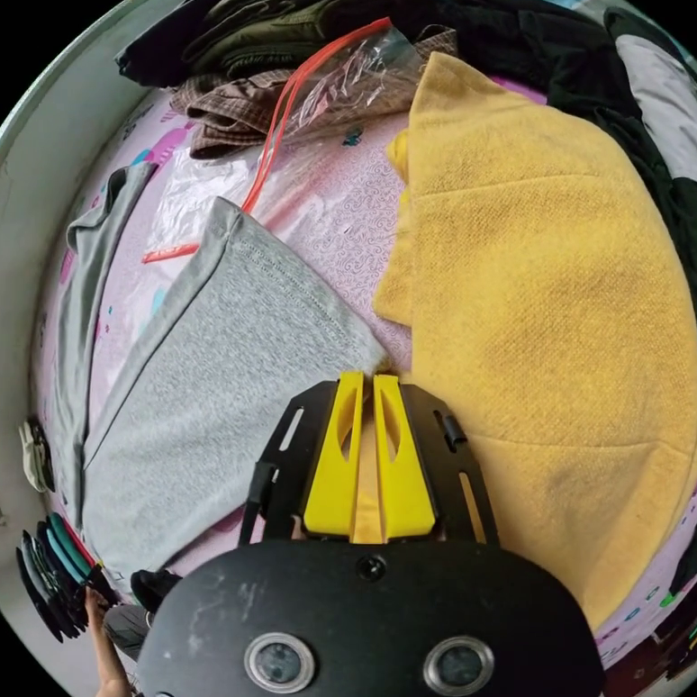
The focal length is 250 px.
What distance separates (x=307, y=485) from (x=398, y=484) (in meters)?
0.026

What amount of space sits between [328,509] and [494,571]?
1.74 inches

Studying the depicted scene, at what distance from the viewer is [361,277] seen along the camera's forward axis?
22.9 centimetres

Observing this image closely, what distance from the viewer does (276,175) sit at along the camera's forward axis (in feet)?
0.852

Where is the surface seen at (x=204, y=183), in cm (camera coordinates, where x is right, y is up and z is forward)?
(-21.0, 24.0, 29.3)

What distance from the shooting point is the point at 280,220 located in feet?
0.833

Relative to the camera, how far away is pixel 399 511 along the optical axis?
57 mm

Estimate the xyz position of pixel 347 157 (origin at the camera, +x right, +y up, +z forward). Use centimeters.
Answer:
(-0.6, 21.4, 24.0)

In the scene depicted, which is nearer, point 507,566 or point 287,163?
point 507,566

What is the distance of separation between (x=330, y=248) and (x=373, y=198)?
0.067 m

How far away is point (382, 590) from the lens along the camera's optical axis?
3.6cm

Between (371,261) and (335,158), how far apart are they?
14.1 centimetres

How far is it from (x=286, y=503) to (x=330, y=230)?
241 mm

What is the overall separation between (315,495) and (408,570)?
0.032m

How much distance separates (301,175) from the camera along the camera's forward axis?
252mm

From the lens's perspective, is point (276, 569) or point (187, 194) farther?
point (187, 194)

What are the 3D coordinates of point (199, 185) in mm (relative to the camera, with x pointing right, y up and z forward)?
(-221, 241, 296)

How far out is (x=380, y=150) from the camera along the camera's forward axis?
0.231 m

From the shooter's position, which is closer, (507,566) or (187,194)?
(507,566)

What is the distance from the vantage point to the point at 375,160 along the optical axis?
0.762 ft

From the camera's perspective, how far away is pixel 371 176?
23.2 cm
